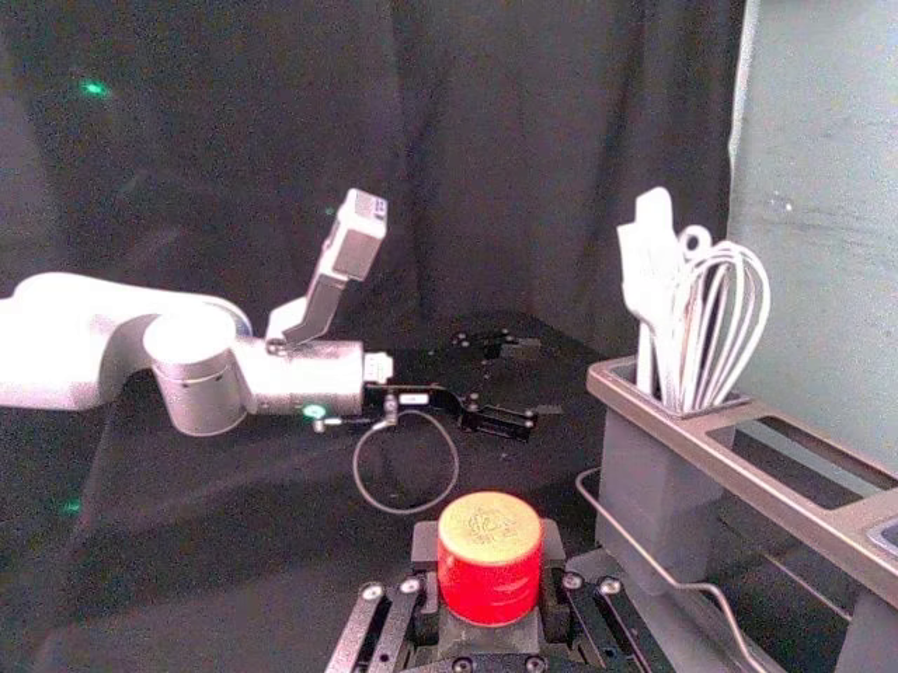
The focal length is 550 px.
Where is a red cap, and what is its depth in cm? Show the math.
Location: (491, 532)
Edge pixels: (490, 492), (490, 626)
Apparent span = 626 − 492 = 134 px
Physical span ≈ 3.0 cm
Distance = focal length × physical span / apparent span = 550 × 3.0 / 134 = 12.3 cm
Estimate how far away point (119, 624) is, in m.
0.35
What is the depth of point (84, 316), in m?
0.37
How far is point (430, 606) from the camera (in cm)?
12.8
